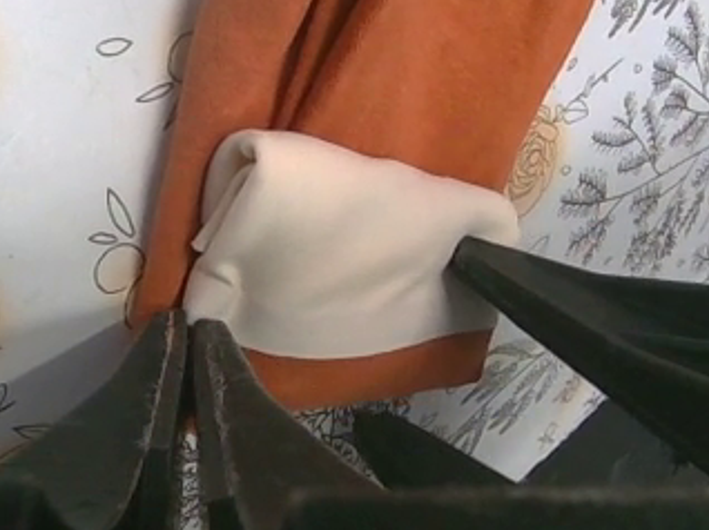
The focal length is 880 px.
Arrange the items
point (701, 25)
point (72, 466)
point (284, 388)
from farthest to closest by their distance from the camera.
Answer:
1. point (701, 25)
2. point (284, 388)
3. point (72, 466)

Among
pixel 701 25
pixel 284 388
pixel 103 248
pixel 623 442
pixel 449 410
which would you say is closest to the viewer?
pixel 103 248

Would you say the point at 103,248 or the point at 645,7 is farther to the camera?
the point at 645,7

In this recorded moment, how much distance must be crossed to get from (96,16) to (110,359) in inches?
2.31

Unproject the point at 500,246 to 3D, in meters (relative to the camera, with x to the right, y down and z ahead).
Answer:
(0.029, -0.004, 0.187)

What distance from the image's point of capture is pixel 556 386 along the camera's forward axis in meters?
0.289

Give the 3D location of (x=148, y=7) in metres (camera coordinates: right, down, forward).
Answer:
(-0.031, -0.039, 0.129)

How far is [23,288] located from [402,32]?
0.080 m

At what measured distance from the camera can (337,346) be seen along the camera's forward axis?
0.538 ft

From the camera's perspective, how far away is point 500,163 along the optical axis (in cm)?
19.5

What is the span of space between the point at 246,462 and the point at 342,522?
2.07 inches

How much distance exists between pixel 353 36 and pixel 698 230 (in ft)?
0.720

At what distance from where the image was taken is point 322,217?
0.144 metres

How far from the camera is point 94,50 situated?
12.4cm

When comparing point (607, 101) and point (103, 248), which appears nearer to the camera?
point (103, 248)

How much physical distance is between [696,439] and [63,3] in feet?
0.393

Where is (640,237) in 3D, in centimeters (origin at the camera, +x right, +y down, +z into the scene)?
(8.9, -0.9, 29.7)

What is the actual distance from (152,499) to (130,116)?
7.6 centimetres

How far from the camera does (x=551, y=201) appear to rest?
0.801ft

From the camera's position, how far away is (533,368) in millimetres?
273

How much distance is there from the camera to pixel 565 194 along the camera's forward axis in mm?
250

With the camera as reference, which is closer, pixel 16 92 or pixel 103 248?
pixel 16 92

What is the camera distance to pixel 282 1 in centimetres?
13.5
